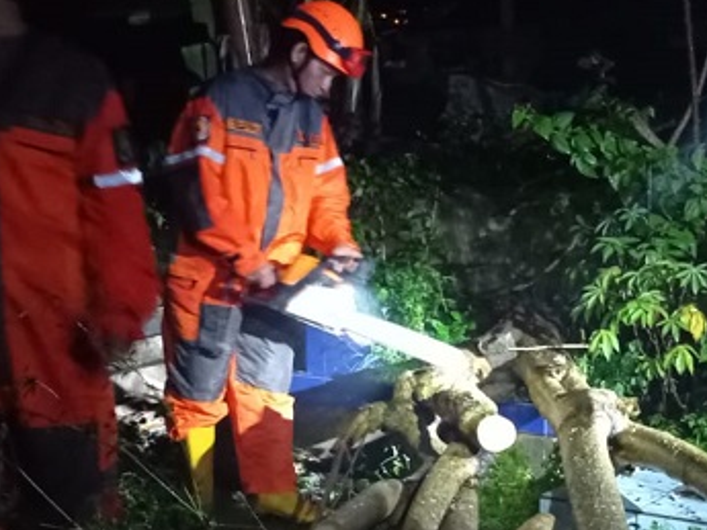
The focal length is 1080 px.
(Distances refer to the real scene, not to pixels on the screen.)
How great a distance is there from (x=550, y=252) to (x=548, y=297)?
0.76 feet

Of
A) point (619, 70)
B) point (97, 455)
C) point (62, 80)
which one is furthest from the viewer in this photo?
point (619, 70)

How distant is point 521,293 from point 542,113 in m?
0.95

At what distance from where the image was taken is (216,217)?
3.66m

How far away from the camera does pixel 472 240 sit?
5798 millimetres

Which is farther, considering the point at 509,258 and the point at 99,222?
the point at 509,258

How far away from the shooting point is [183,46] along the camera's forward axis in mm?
4441

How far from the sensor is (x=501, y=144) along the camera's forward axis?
19.0ft

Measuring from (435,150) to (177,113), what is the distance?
2354 millimetres

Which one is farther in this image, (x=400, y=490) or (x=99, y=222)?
(x=400, y=490)

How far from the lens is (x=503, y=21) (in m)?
6.92

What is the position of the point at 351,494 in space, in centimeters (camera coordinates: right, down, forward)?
(-1, 85, 402)

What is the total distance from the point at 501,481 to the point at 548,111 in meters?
2.22

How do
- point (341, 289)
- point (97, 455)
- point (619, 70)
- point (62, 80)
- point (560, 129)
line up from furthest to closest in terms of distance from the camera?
1. point (619, 70)
2. point (560, 129)
3. point (341, 289)
4. point (97, 455)
5. point (62, 80)

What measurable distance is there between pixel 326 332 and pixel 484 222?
1.62 meters

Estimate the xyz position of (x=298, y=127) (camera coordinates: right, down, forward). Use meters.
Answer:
(-0.19, -0.48, 3.80)

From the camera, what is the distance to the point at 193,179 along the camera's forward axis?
3.64m

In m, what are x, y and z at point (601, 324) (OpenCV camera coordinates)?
(1.18, 0.28, 5.14)

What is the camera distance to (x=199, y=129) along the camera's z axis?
361 cm

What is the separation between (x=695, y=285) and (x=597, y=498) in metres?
1.80

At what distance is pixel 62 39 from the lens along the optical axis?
110 inches

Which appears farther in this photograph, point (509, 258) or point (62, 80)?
point (509, 258)

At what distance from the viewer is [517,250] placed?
5656 mm
